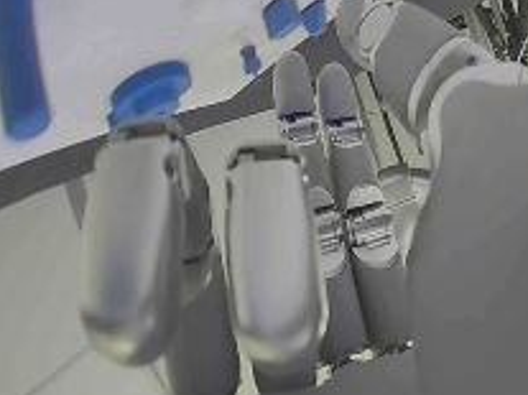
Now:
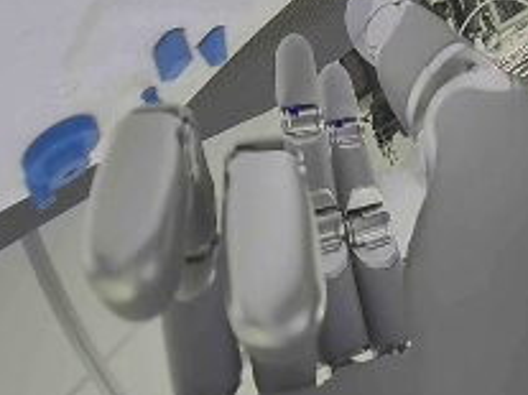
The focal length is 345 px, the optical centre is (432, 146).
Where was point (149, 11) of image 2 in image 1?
out of view
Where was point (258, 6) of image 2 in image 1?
out of view
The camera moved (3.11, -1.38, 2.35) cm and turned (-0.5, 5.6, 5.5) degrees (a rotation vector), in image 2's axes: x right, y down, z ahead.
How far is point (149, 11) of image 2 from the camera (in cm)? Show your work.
In image 1: out of view, so can't triangulate
Depth ≈ 13.4 cm
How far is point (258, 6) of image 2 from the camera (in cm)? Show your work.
In image 1: out of view, so can't triangulate
Depth ≈ 22.3 cm
